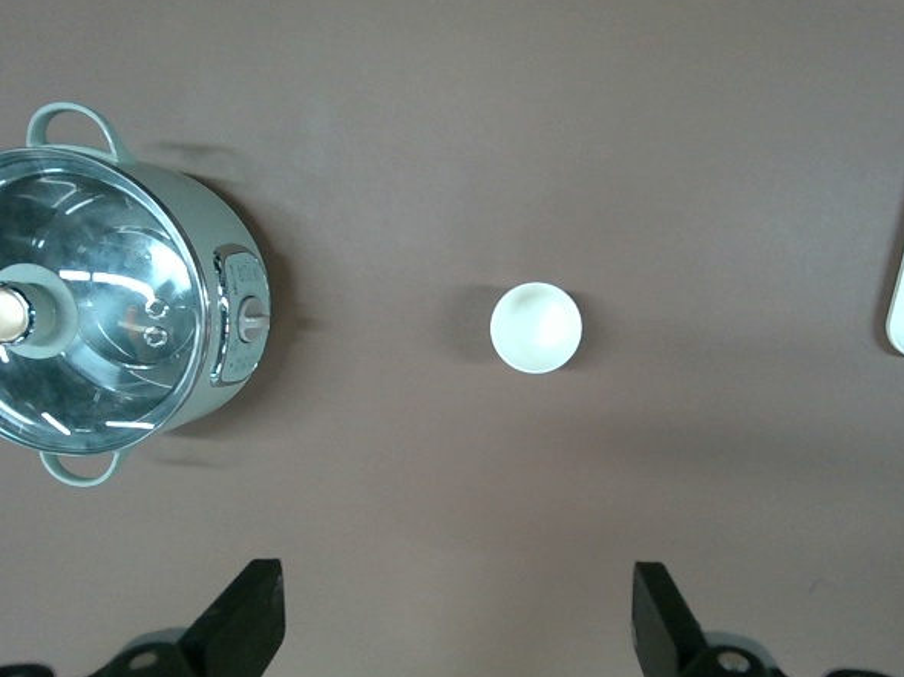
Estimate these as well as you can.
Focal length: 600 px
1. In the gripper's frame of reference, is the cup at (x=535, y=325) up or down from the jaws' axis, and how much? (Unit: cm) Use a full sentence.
The up/down move of the end effector in its own frame that lines it up with the cup at (x=535, y=325) is 6.9 cm up.
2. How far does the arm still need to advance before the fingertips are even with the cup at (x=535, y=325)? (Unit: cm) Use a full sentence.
Moving straight along its axis, the tool tip reaches the level of the cup at (x=535, y=325) after 37.6 cm.
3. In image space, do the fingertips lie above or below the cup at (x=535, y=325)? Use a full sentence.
The fingertips appear below the cup at (x=535, y=325) in the 2D image.
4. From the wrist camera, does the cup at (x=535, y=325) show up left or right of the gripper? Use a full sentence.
Horizontally, the cup at (x=535, y=325) is offset from the gripper to the right.
